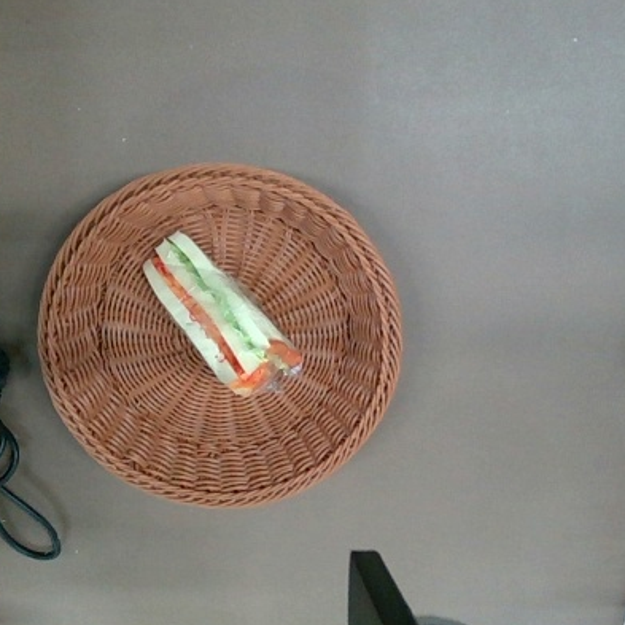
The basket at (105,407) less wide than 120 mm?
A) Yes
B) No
B
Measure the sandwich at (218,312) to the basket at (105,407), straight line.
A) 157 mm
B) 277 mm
A
